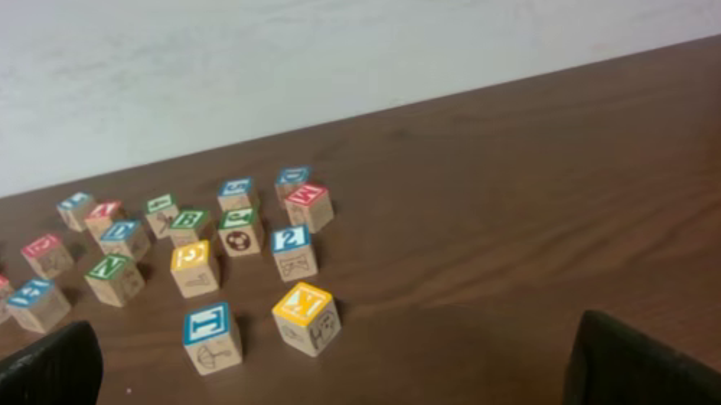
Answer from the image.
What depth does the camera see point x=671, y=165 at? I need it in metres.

0.411

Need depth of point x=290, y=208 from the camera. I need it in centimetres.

41.4

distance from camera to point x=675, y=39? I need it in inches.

25.2

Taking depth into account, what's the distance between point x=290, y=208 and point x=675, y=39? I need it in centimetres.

57.5

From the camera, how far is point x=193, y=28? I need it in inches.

21.0

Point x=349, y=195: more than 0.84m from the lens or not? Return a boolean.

False

